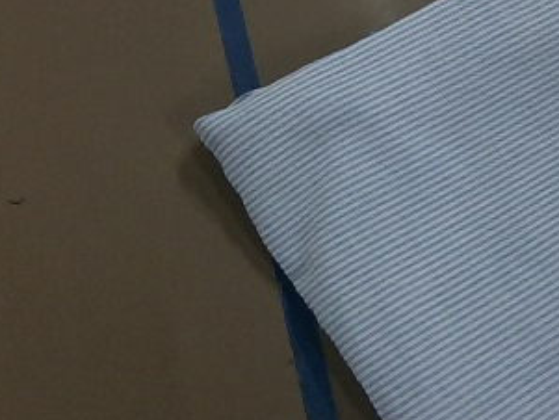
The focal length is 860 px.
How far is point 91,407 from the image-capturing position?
298mm

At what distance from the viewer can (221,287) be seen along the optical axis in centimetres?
30.8

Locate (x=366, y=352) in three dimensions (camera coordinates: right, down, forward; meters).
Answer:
(0.030, 0.049, 0.300)

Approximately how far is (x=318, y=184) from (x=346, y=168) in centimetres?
1.2

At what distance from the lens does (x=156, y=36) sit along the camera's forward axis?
335 millimetres

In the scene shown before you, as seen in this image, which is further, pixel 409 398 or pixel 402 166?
pixel 402 166

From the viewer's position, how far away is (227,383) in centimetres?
29.9

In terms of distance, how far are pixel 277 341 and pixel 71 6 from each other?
15.0 centimetres

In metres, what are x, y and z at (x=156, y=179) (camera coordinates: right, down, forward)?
(-0.043, -0.011, 0.319)

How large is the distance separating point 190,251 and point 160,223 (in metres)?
0.015

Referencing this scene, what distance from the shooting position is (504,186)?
12.34 inches

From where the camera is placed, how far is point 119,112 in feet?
1.071

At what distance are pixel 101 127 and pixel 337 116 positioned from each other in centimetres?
8.6

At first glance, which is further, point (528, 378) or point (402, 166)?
point (402, 166)

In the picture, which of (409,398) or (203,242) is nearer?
(409,398)

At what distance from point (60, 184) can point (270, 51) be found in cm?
9.0

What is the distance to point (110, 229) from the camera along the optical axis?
0.314m

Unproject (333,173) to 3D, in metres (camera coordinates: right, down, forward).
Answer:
(0.019, -0.013, 0.308)

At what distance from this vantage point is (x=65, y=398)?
29.9 cm

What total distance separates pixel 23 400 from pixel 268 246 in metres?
0.092

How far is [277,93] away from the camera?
30.4 centimetres
